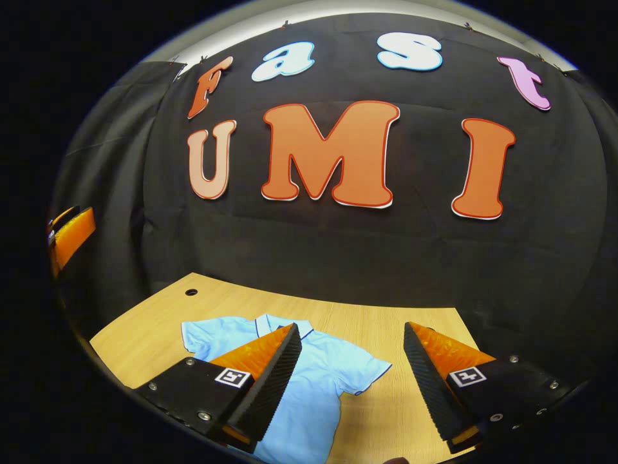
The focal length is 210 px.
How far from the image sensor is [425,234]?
0.467m

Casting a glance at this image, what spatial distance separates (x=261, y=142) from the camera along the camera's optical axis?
1.753ft

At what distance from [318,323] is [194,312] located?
399 mm

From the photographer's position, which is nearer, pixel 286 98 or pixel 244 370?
pixel 244 370

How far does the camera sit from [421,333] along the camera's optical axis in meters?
0.108

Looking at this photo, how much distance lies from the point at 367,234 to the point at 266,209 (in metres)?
0.297

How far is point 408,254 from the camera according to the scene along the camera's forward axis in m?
0.504

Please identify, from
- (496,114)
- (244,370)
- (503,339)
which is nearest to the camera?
(244,370)

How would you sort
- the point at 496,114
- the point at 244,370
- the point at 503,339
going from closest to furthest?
the point at 244,370, the point at 496,114, the point at 503,339

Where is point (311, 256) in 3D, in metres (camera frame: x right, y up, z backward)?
(0.006, -0.082, -0.602)

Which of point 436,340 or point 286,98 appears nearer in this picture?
point 436,340

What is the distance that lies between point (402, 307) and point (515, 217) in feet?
1.577

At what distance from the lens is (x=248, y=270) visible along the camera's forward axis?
2.316ft

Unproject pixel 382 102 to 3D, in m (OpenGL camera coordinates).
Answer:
(0.162, 0.373, -0.398)

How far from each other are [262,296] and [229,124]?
0.662 m

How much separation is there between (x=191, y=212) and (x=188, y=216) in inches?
1.03

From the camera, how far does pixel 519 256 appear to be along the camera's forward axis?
1.204 feet

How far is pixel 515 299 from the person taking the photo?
0.375m

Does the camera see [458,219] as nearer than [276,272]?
Yes

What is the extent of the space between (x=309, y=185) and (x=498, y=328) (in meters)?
0.820

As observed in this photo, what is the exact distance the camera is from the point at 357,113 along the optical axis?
427 mm

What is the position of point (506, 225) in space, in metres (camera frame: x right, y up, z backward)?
(0.527, 0.025, -0.367)

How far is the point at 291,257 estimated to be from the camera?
0.625 metres
